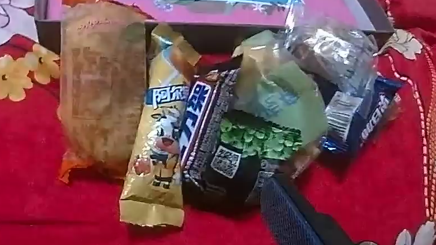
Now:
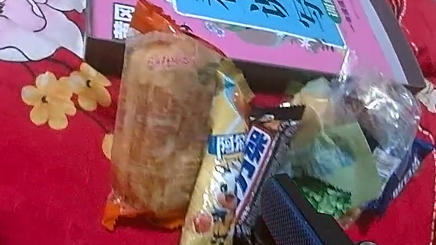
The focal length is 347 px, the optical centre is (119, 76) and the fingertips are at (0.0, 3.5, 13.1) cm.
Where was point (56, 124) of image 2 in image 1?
[15, 97]
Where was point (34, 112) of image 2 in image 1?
out of view
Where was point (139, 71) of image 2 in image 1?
[72, 39]
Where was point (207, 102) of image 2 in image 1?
[138, 59]
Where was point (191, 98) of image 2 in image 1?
[119, 55]
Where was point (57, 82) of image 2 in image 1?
[14, 62]
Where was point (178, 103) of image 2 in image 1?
[107, 60]
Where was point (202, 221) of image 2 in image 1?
[141, 164]
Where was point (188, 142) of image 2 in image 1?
[125, 96]
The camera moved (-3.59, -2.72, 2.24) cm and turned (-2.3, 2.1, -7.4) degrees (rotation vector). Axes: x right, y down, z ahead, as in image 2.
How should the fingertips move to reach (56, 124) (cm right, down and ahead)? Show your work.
Same point in image 1: (15, 97)
Lens distortion: small
Corrected for the turn = (15, 97) rotated by (2.3, -2.1, 7.4) degrees = (0, 69)
Disparity in x = 0 - 56 = -56 px
Pixels from centre = 0 - 119 = -119 px
Depth = (focal length × move right - pixels from centre × move ahead) / disparity = (347 × (-3.59) - (-119) × 2.24) / (-56) = (-1245.73 - (-266.56)) / (-56) = -979.17 / (-56) = 17.5 cm
Right of the camera = (x - centre x) × depth / focal length = (56 - 119) × 17.5 / 347 = -3.2 cm
Down from the camera = (y - centre y) × depth / focal length = (124 - 76) × 17.5 / 347 = 2.4 cm
From the fingertips = (right, down, depth) - fingertips = (-3.2, 2.4, 17.5) - (0.0, 3.5, 13.1) = (-3.2, -1.1, 4.4) cm
Between the fingers? no
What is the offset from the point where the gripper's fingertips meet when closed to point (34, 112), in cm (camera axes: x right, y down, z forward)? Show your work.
Same point in image 1: out of view, so can't triangulate
Depth by eye ≈ 16.6 cm
Right of the camera = (x - centre x) × depth / focal length = (34 - 119) × 16.6 / 347 = -4.1 cm
Down from the camera = (y - centre y) × depth / focal length = (112 - 76) × 16.6 / 347 = 1.7 cm
From the fingertips = (right, down, depth) - fingertips = (-4.1, 1.7, 16.6) - (0.0, 3.5, 13.1) = (-4.1, -1.8, 3.5) cm
Between the fingers? no
